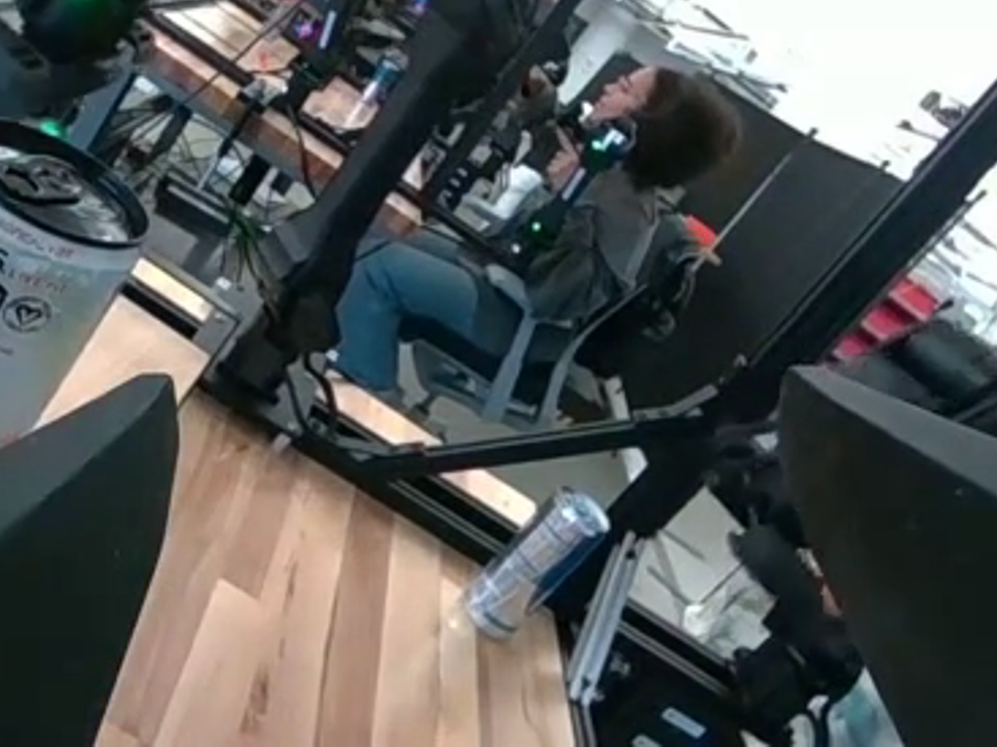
[request] Give the straight-line distance between the white can at pixel 23,226 and the tool tip. No need to be exact.
[reply] 14cm
